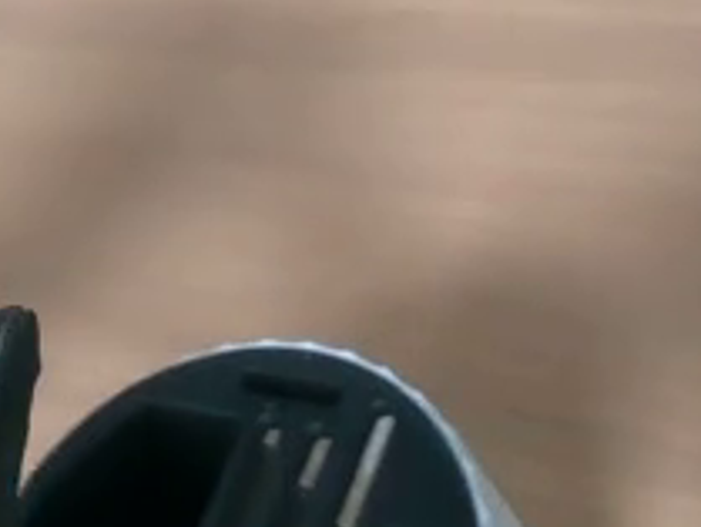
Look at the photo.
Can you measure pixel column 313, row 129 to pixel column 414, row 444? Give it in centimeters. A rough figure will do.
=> 42 cm
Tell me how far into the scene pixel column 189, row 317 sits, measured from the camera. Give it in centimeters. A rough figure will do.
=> 61 cm
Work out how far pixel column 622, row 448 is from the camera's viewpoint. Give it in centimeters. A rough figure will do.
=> 46 cm
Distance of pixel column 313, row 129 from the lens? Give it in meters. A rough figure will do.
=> 0.67 m
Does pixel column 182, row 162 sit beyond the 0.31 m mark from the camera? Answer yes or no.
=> yes
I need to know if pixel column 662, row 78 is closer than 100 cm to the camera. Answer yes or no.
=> yes
